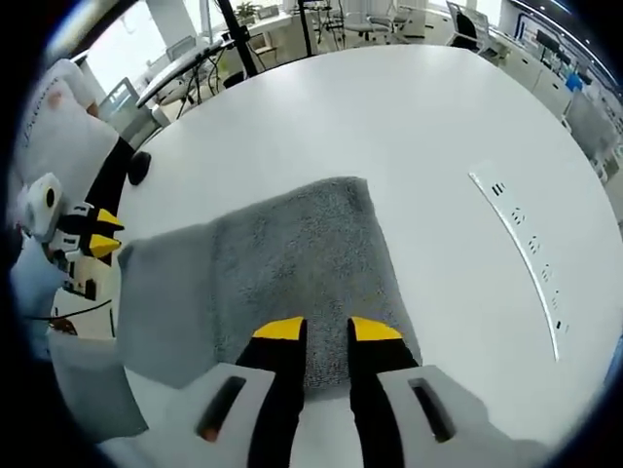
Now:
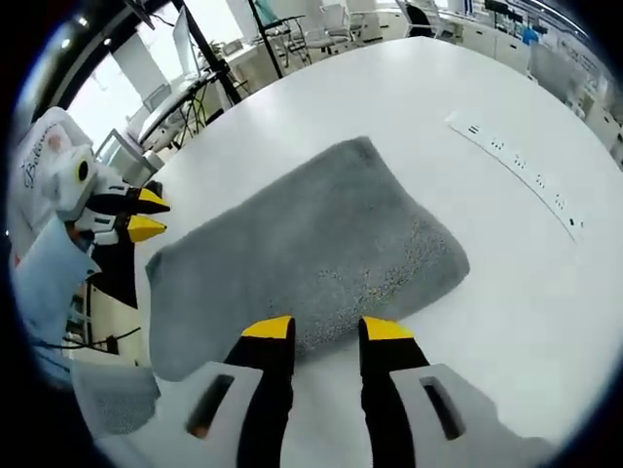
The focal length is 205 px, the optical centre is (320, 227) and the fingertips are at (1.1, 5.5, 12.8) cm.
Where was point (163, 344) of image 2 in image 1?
[130, 340]
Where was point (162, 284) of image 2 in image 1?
[131, 279]
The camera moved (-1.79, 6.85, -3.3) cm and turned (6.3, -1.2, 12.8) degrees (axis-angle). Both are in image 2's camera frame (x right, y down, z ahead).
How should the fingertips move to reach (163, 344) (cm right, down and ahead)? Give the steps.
In image 1: (130, 340)
Lens distortion: too large to triangulate
Depth by eye ≈ 16.7 cm
Right of the camera ≈ -19.7 cm
Down from the camera ≈ 14.7 cm
From the fingertips = (right, down, depth) - fingertips = (-19.7, 14.7, 16.7) - (1.1, 5.5, 12.8) = (-20.8, 9.2, 3.9) cm
Would the fingertips close on that exact spot? no
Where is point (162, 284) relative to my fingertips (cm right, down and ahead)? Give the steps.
In image 1: (131, 279)
Lens distortion: too large to triangulate
Depth by eye ≈ 21.5 cm
Right of the camera ≈ -22.1 cm
Down from the camera ≈ 7.9 cm
From the fingertips = (right, down, depth) - fingertips = (-22.1, 7.9, 21.5) - (1.1, 5.5, 12.8) = (-23.2, 2.4, 8.7) cm
Would the fingertips close on that exact spot? no
